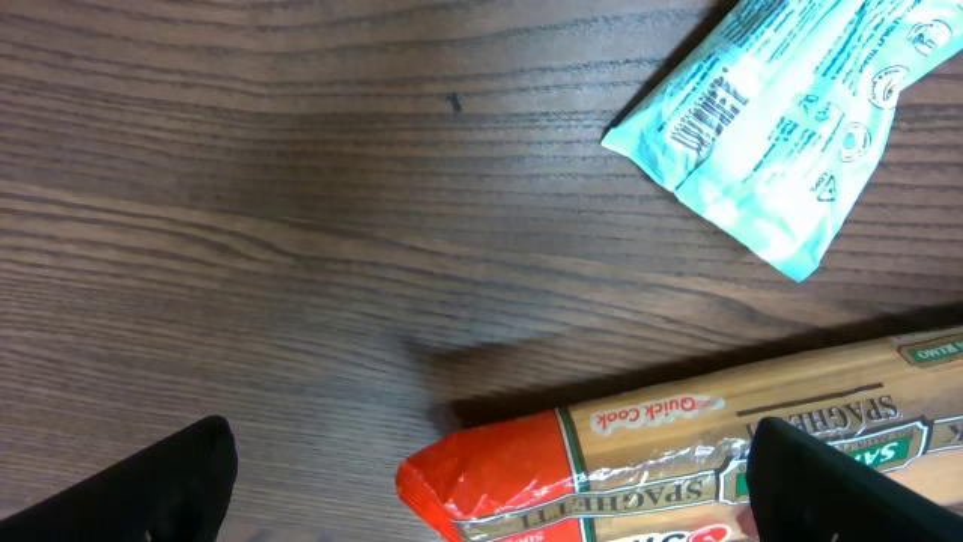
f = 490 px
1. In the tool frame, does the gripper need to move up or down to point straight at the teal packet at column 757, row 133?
Shift up.
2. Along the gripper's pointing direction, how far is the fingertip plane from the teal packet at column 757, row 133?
9.4 cm forward.
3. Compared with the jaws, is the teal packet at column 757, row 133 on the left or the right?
From what I can see, right.
